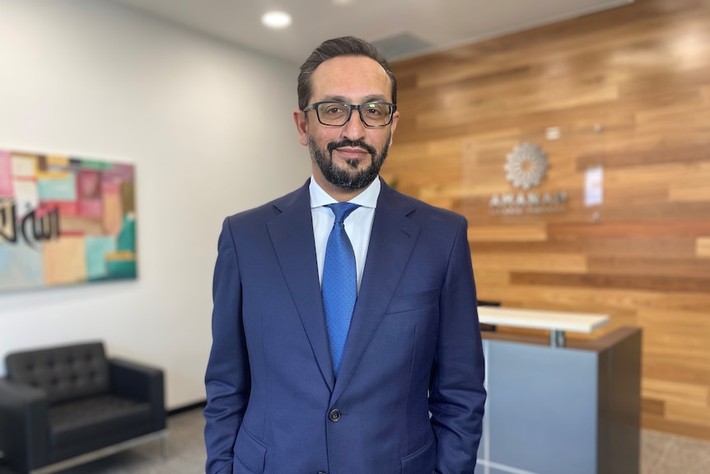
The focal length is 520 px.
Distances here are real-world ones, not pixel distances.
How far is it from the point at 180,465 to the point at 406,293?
314cm

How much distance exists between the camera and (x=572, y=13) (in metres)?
4.63

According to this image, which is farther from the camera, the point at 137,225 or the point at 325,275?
the point at 137,225

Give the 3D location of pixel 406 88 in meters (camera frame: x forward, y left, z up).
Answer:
(5.96, -0.59, 1.69)

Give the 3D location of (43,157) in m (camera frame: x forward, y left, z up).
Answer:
(3.80, 2.27, 0.57)

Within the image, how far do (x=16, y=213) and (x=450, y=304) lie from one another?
139 inches

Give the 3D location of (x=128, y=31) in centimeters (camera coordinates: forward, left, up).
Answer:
(437, 189, 171)

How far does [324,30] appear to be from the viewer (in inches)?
193

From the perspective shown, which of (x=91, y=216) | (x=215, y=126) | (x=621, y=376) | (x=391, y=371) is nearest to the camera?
(x=391, y=371)

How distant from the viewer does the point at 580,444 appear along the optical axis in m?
2.30

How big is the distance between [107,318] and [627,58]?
4.82 m

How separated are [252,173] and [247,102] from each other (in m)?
0.73

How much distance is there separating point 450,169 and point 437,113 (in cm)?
64

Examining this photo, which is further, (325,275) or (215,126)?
(215,126)

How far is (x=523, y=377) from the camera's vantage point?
246cm

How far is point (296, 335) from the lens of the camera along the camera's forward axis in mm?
1207

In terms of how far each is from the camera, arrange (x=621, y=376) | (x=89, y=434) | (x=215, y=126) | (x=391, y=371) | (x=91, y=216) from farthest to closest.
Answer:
(x=215, y=126) > (x=91, y=216) > (x=89, y=434) > (x=621, y=376) > (x=391, y=371)

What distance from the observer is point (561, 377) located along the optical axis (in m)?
2.36

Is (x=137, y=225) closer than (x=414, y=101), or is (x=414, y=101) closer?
(x=137, y=225)

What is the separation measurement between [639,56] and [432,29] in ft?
5.88

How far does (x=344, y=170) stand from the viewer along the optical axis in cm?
123

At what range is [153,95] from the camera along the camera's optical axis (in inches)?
179

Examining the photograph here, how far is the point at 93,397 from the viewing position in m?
3.80
